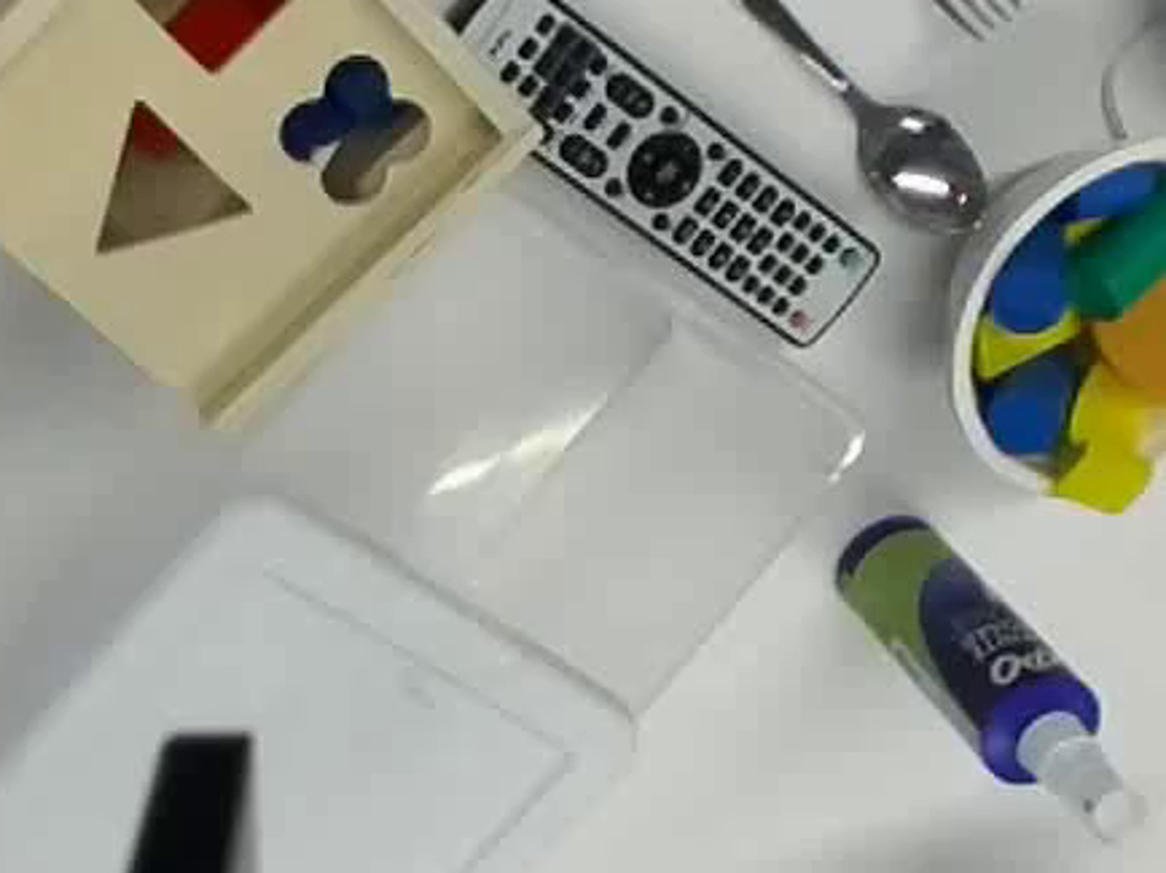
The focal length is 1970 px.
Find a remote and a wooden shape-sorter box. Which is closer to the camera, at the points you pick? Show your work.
Remote: at (638, 146), depth ≈ 72.5 cm
Wooden shape-sorter box: at (170, 92), depth ≈ 56.7 cm
Comparison: 56.7 < 72.5
Closer: wooden shape-sorter box
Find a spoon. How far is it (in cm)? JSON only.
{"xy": [922, 173], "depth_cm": 77.2}
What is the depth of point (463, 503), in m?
0.812
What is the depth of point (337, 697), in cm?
70.4
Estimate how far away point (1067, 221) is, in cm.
77.9
